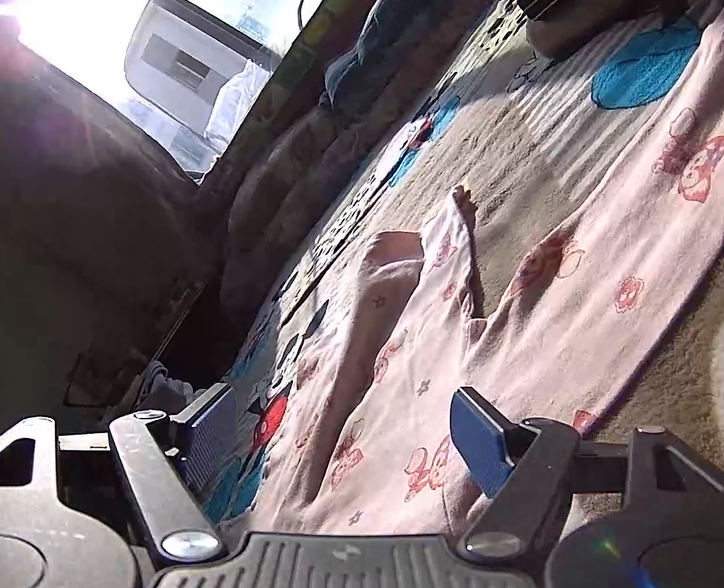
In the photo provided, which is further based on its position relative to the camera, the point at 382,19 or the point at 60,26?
the point at 60,26

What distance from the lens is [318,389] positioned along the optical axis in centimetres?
47.3

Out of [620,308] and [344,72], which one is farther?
[344,72]

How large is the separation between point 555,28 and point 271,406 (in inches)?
20.24

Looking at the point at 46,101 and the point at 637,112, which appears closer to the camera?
the point at 637,112

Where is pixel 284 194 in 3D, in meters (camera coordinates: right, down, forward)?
(-0.243, -0.315, 1.599)

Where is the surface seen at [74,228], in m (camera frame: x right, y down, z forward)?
(-1.365, -0.300, 2.176)

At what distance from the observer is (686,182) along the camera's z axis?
178 millimetres

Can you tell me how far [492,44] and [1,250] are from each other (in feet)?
8.170

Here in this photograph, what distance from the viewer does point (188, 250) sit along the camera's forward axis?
2.179 meters

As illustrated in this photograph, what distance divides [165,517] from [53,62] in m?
2.446

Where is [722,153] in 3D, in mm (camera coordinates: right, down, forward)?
(144, -54, 164)

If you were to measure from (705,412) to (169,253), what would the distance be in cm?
229.3

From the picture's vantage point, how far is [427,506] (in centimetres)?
22.0

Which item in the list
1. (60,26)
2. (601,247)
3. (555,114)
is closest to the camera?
(601,247)

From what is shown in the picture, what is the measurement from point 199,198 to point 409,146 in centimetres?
129.6

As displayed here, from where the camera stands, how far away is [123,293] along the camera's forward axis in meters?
2.352

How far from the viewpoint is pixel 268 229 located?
163.5 cm

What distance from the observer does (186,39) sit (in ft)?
5.932

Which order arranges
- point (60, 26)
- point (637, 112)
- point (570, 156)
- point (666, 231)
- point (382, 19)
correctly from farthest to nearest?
1. point (60, 26)
2. point (382, 19)
3. point (570, 156)
4. point (637, 112)
5. point (666, 231)

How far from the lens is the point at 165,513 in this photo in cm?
6.3

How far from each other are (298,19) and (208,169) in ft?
2.268

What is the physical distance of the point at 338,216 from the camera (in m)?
1.188
